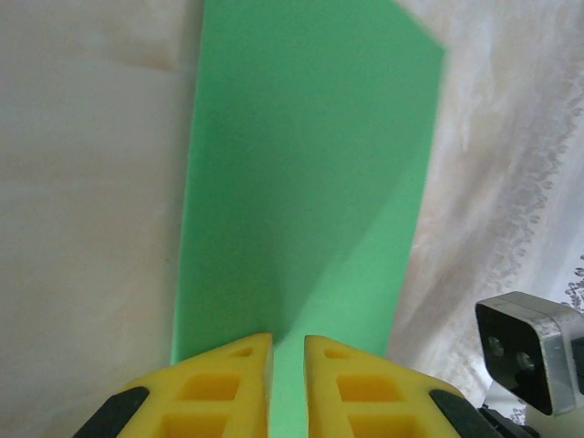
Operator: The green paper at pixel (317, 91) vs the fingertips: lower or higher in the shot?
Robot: higher
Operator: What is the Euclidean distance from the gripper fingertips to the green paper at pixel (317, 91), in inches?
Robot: 2.7
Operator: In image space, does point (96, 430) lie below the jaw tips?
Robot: yes
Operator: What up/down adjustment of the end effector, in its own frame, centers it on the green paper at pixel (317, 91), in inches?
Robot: up by 2.4
